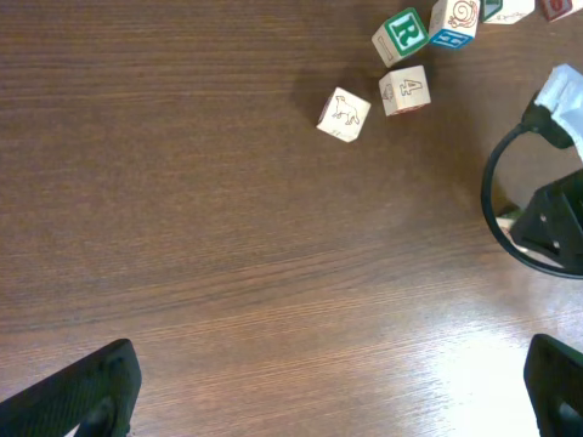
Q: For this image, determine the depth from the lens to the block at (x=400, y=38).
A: approx. 308 millimeters
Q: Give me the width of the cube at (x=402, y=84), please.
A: approx. 37 millimeters
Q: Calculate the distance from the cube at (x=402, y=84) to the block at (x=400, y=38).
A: approx. 36 millimeters
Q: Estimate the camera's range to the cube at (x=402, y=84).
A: approx. 311 millimeters
